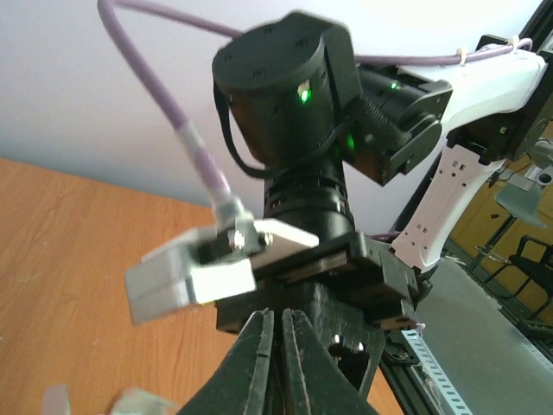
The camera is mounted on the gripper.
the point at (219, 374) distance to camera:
6.0 centimeters.
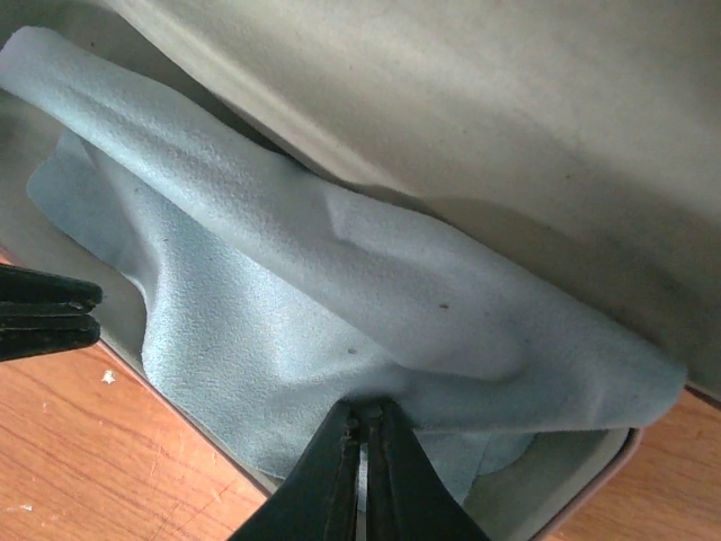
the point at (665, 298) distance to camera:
7.6 centimeters.
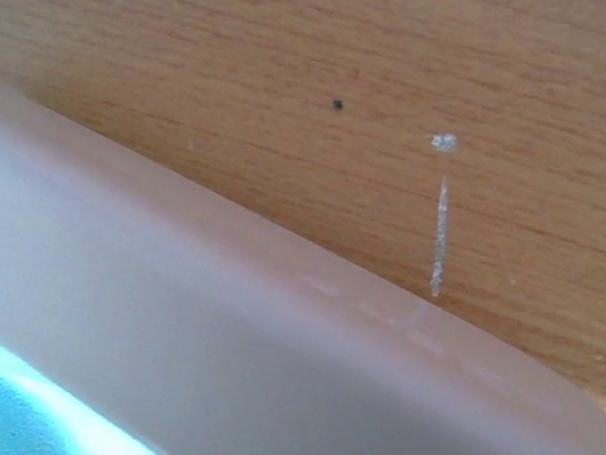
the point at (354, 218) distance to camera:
11.8 centimeters.
